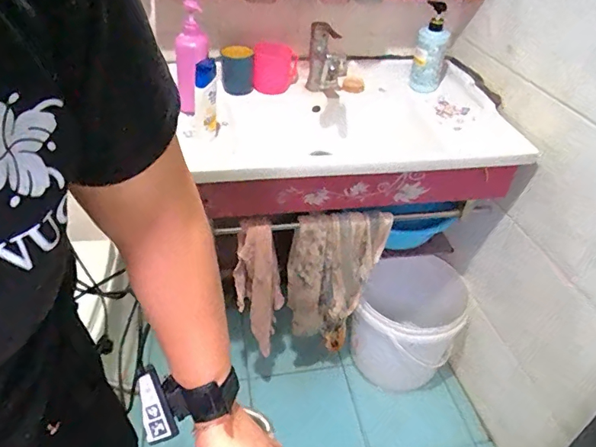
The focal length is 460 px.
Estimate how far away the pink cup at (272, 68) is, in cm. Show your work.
Edge pixels: (275, 42), (275, 95)
Physical span: about 13.1 cm
Span in pixels = 95 - 42 = 53 px
Distance = focal length * physical span / span in pixels = 460 * 13.1 / 53 = 113.7 cm
